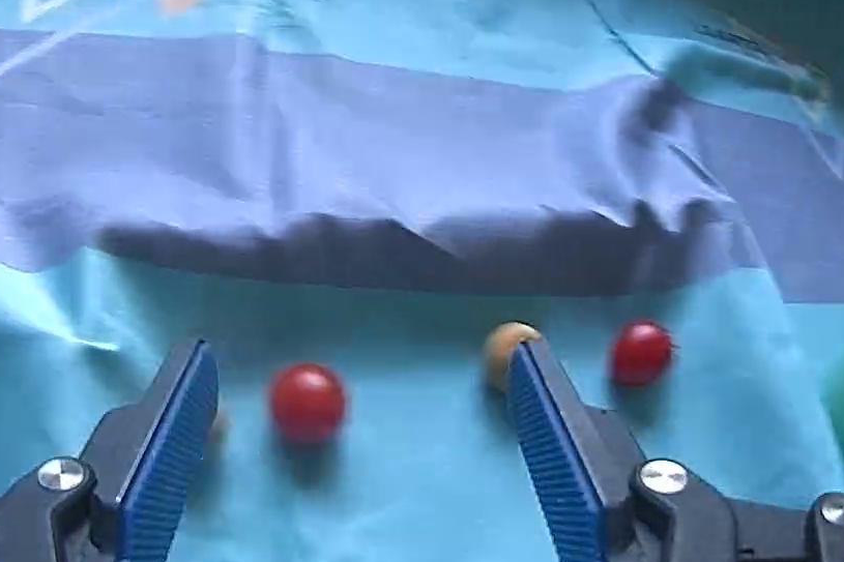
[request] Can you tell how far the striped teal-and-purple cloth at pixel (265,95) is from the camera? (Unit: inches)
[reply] 12.2 in.
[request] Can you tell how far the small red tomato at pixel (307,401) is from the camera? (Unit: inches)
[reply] 8.0 in.
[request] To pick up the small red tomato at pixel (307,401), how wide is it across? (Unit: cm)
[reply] 2.6 cm.
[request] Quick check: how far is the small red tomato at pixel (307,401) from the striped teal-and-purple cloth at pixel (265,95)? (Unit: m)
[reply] 0.162 m.
